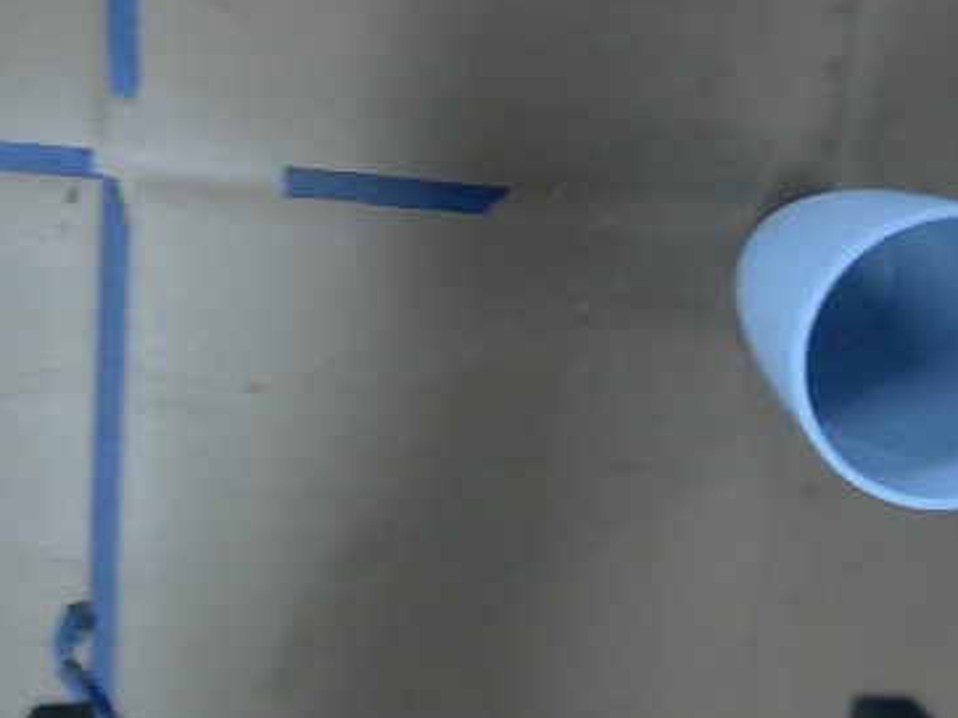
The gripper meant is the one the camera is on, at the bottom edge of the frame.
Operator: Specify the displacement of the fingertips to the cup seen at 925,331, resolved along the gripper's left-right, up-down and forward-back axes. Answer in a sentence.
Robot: Head 156 millimetres to the right, 15 millimetres up and 223 millimetres forward.
